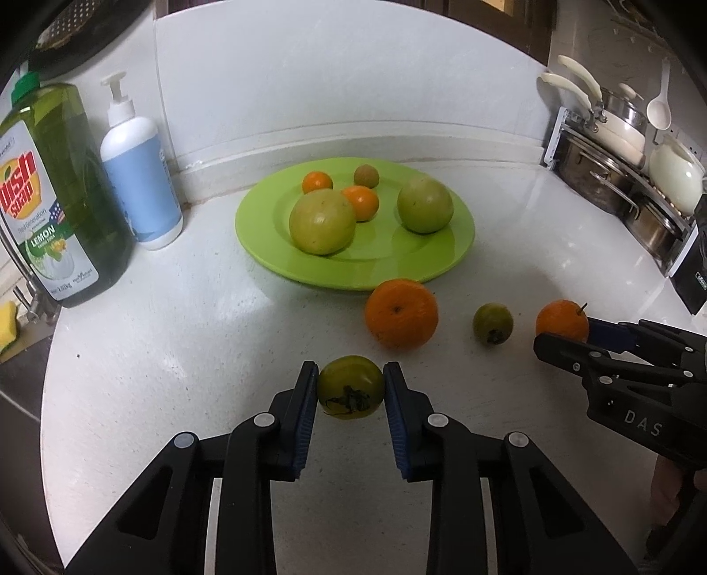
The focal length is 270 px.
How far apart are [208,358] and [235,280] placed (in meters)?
0.07

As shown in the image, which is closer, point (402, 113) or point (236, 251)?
point (236, 251)

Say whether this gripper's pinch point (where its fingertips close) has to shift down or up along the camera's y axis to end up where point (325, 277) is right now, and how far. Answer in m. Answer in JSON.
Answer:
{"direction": "up", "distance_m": 0.050}

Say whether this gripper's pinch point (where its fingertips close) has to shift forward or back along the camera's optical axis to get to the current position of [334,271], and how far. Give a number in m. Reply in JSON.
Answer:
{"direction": "forward", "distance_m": 0.054}

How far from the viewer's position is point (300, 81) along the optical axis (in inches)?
9.23

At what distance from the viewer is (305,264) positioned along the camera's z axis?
0.19 metres

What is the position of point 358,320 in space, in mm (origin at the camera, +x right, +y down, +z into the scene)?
(5, 13, 178)

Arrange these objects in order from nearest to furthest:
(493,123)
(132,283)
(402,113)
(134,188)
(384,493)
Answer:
(384,493) → (134,188) → (132,283) → (402,113) → (493,123)

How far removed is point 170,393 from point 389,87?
403 mm

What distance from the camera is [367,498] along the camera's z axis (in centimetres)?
10.8

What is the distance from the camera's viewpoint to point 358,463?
120mm

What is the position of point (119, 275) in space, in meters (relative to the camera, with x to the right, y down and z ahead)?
(-0.231, -0.025, 0.199)

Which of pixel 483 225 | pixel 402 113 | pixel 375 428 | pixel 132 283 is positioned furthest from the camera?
pixel 402 113

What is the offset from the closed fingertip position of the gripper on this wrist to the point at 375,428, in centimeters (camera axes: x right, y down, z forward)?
(1.4, 3.3, 0.2)

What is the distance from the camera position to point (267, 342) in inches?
6.49

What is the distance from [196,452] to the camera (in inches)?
2.37

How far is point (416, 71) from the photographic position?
0.27 m

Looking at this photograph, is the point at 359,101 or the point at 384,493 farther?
the point at 359,101

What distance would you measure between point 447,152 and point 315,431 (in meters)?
0.43

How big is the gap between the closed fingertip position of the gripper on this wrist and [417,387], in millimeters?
45

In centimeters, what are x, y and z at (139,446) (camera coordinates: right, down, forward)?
(-12.9, 8.9, 11.0)

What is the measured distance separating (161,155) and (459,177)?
37.0cm

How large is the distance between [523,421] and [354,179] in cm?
27.5

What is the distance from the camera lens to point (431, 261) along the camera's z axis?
0.19m

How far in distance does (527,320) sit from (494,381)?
0.219 feet

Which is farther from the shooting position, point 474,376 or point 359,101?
point 359,101

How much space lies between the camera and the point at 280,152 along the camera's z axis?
283 millimetres
